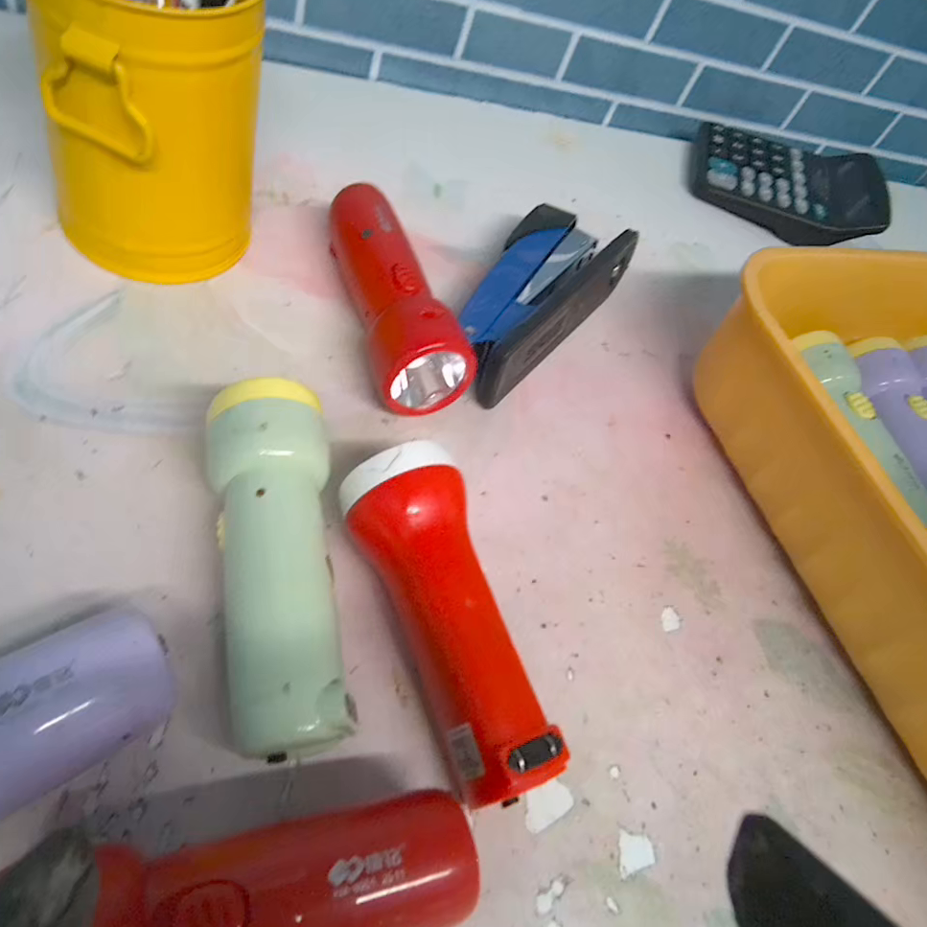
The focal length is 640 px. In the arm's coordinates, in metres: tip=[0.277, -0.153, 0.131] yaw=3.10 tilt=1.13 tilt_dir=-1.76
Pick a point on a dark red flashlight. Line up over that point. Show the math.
Dark red flashlight: pixel (289, 893)
Spot straight below the gripper: (309, 888)
Offset right in the image ~ -0.005 m
Offset up in the image ~ -0.001 m
Image right, in the arm's axes = (cos(yaw), sin(yaw)) = (cos(3.10), sin(3.10)) = (-0.999, 0.042)
Image up, in the arm's axes = (-sin(yaw), cos(yaw)) = (-0.042, -0.999)
Move = offset right * image right + offset up * image up = -0.005 * (-0.999, 0.042) + (-0.001) * (-0.042, -0.999) = (0.005, 0.001) m
Goal = tip + move = (0.277, -0.153) + (0.005, 0.001) = (0.282, -0.152) m
Distance to move = sqrt(0.005**2 + 0.001**2) = 0.005 m
Lined up before the move (within 0.02 m)? 0.005 < 0.02, so yes
